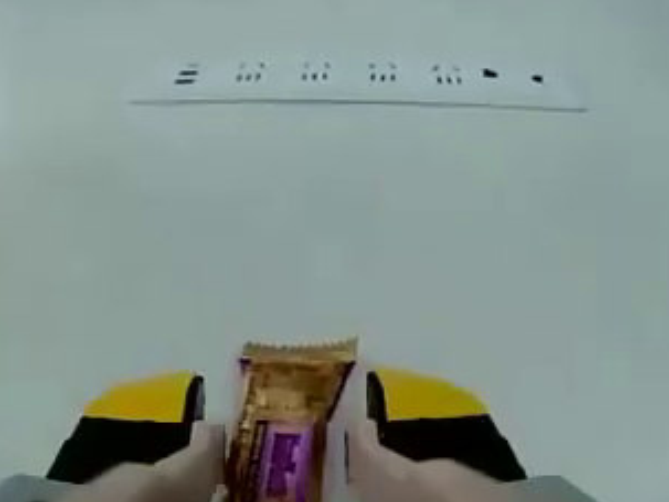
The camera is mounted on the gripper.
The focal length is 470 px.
<question>If I'm looking through this camera, how far away is pixel (360, 361) in inches?</question>
<answer>6</answer>
<question>Determine whether pixel (78, 401) or pixel (519, 136) is closer to the camera.</question>
<answer>pixel (78, 401)</answer>
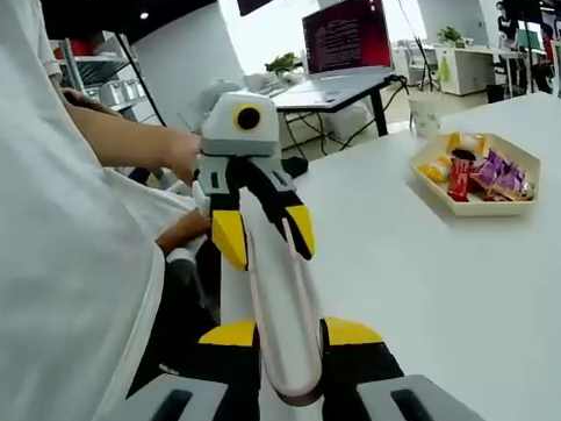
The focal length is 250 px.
<question>If I'm looking through this camera, how far away is pixel (371, 305) in inches?</question>
<answer>8</answer>
<question>Determine whether pixel (354, 330) or pixel (230, 184) is closer to the camera.</question>
<answer>pixel (354, 330)</answer>
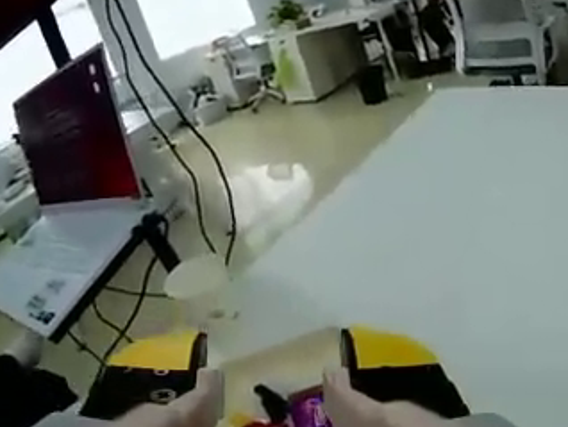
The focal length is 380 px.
<question>If I'm looking through this camera, how far away is pixel (122, 158) in inches?</question>
<answer>20</answer>
<question>Determine whether pixel (517, 249) or pixel (277, 156) is closer to the camera.</question>
<answer>pixel (517, 249)</answer>
